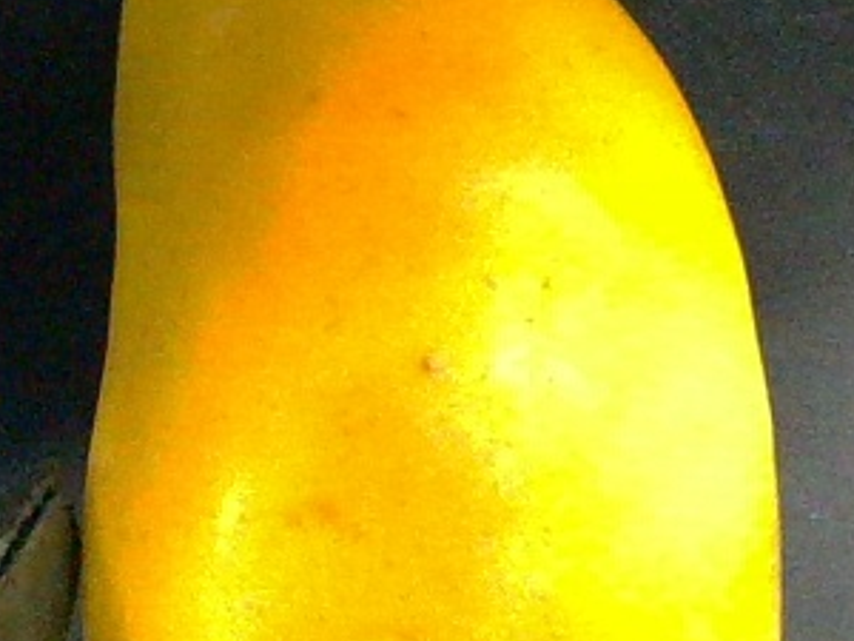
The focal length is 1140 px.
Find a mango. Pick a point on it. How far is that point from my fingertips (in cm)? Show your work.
Where the fingertips would meet: at (516, 496), depth ~ 10.0 cm
Mango: at (436, 525), depth ~ 8.2 cm
Forward = object depth - fingertip depth = 8.2 - 10.0 = -1.8 cm
Right of the fingertips ~ -0.7 cm
Down from the fingertips ~ -0.2 cm
Total distance = sqrt(forward**2 + right**2 + down**2) = sqrt((-1.8)**2 + (-0.7)**2 + (-0.2)**2) = 1.9 cm
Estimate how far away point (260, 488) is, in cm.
8.3
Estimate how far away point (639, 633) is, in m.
0.083
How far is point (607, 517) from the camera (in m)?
0.082
